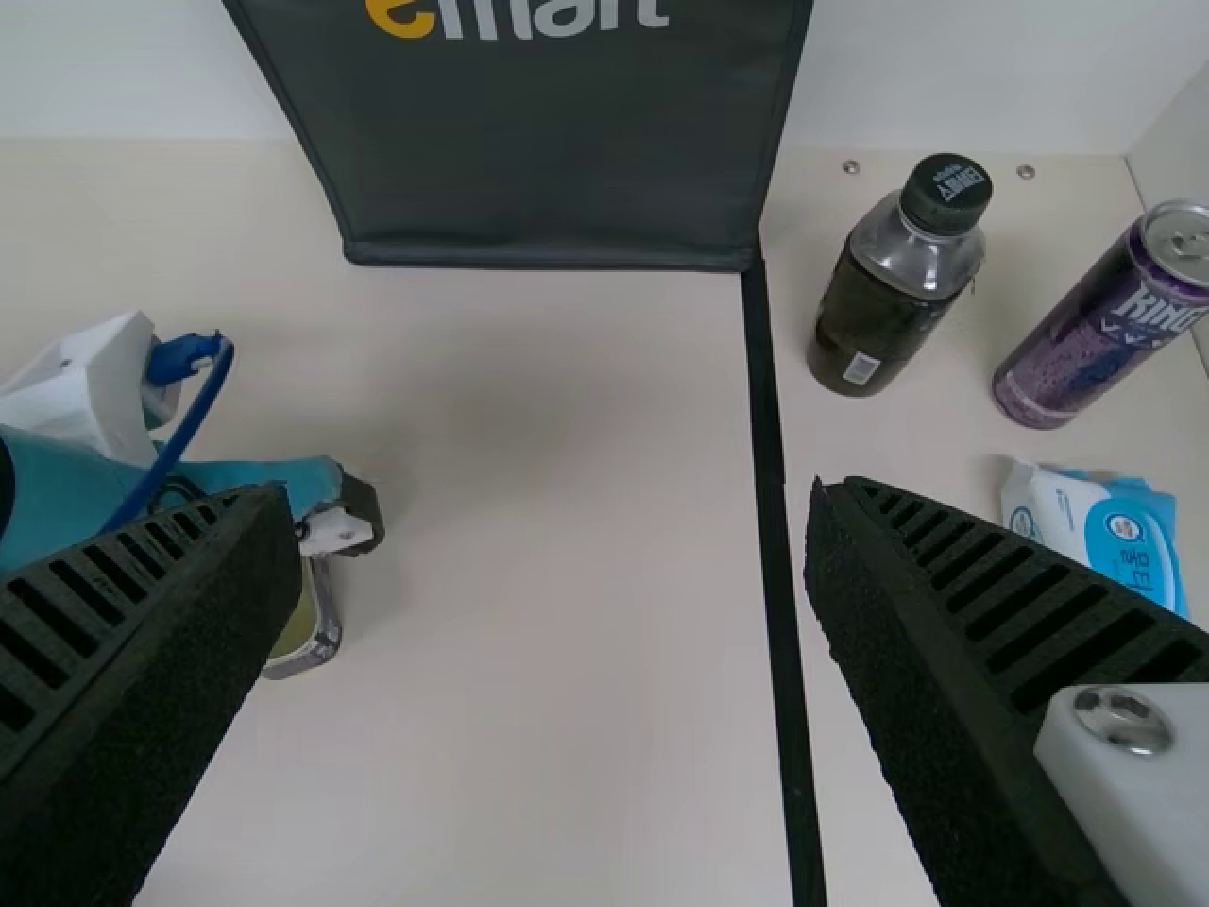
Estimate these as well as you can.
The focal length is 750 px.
As the crow flies, the black strip @ (803, 839) to the bottle @ (913, 254) is 31.7 cm.
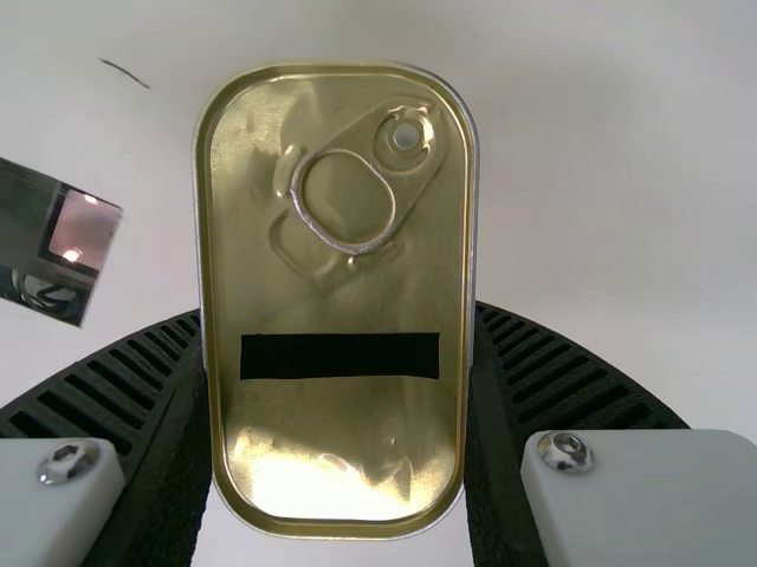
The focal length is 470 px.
As the crow flies, the tin @ (337, 168) to the black strip @ (282, 357) is 3.9 cm.
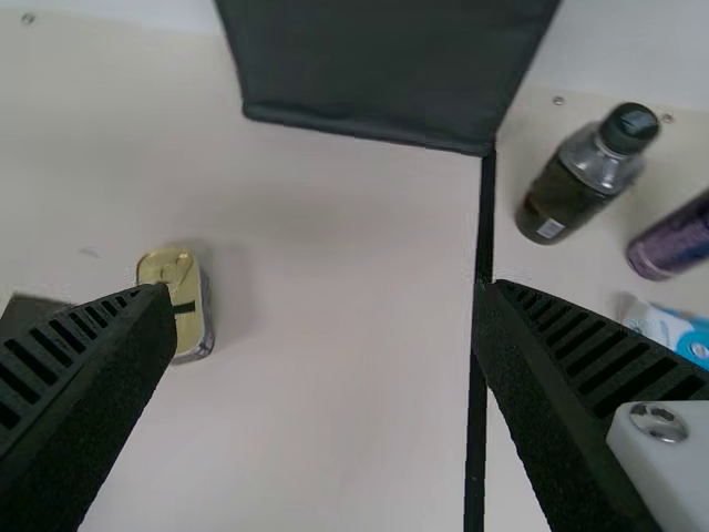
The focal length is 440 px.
As the crow flies, the bottle @ (599, 161) to the black strip @ (485, 226) is 14.4 cm.
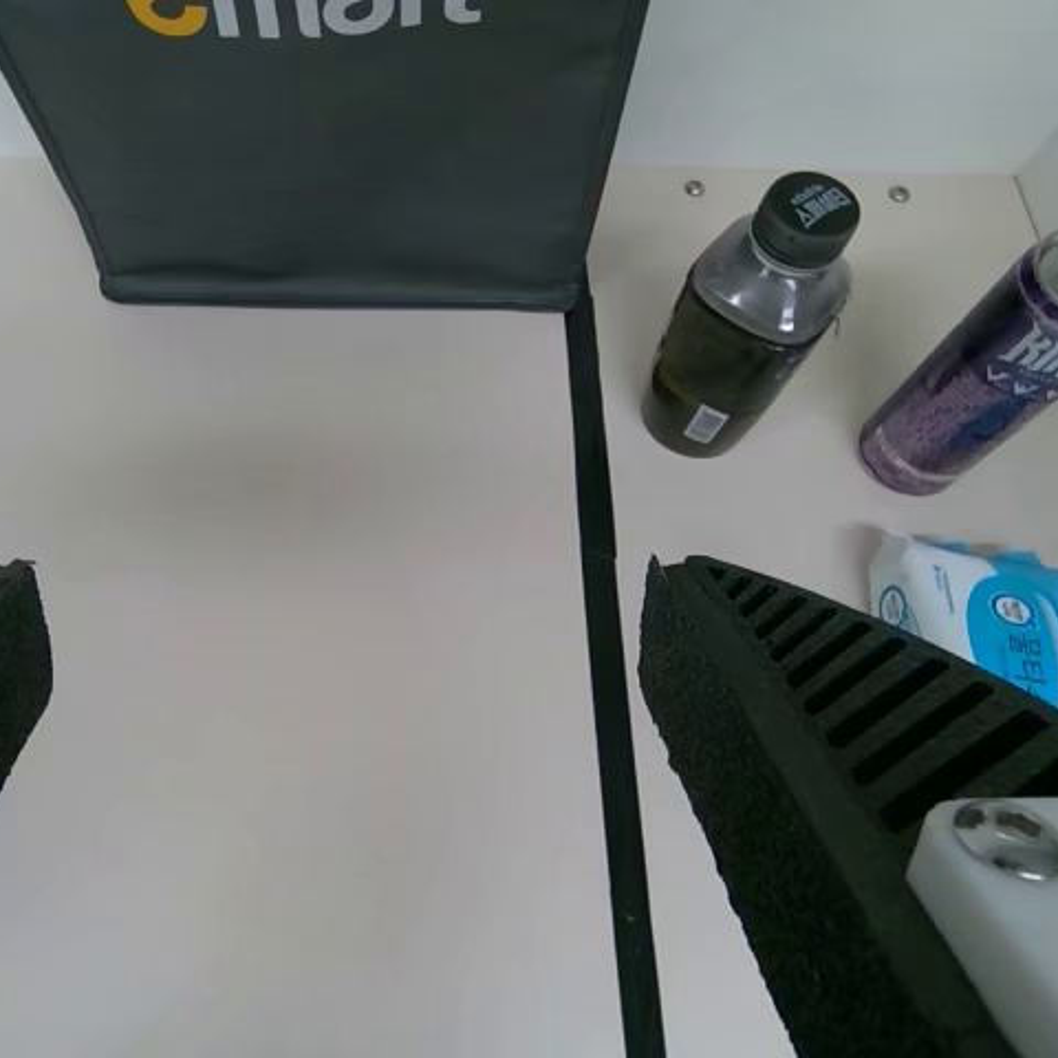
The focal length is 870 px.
As the crow flies, the white-and-blue pack @ (995, 607) to the purple can @ (1034, 340) is 13.1 cm.
